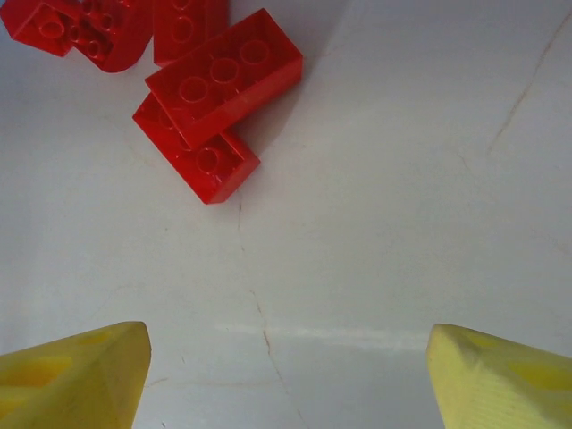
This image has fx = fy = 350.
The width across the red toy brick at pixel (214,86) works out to 0.04 m.
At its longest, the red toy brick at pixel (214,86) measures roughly 0.06 m.
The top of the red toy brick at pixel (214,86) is 0.04 m above the tabletop.
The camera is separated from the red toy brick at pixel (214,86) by 0.16 m.
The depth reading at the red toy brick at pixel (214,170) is 0.17 m.
